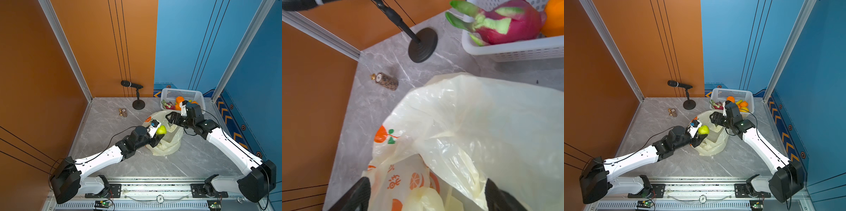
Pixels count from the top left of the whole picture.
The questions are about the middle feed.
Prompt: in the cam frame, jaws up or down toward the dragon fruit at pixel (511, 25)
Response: Up.

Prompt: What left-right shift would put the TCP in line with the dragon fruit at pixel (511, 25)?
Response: Right 133 mm.

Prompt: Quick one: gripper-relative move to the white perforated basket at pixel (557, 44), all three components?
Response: Right 168 mm, up 69 mm and forward 128 mm.

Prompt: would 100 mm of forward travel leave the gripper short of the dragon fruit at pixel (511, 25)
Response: Yes.

